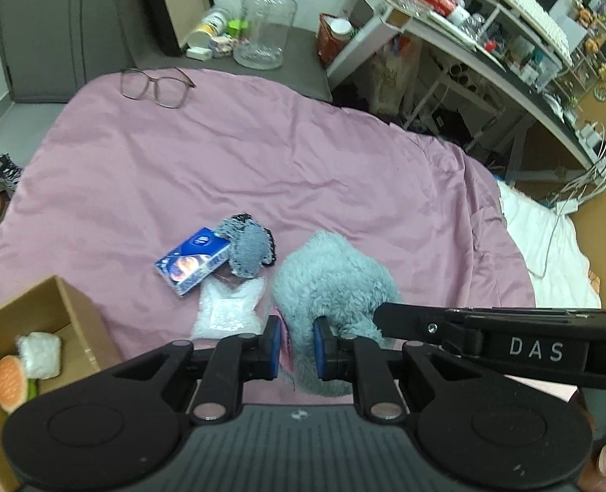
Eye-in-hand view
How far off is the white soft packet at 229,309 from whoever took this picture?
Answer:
About 28.3 cm from the camera.
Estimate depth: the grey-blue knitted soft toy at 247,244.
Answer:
Roughly 30.1 cm.
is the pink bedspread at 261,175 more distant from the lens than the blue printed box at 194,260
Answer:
Yes
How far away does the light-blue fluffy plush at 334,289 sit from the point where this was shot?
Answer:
I'd say 14.8 cm.
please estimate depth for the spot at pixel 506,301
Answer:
Approximately 43.7 cm.
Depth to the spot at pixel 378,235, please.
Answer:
40.4 cm or so.
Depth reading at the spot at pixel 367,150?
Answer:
That's 48.0 cm.
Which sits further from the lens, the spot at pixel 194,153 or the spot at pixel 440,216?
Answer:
That's the spot at pixel 440,216.
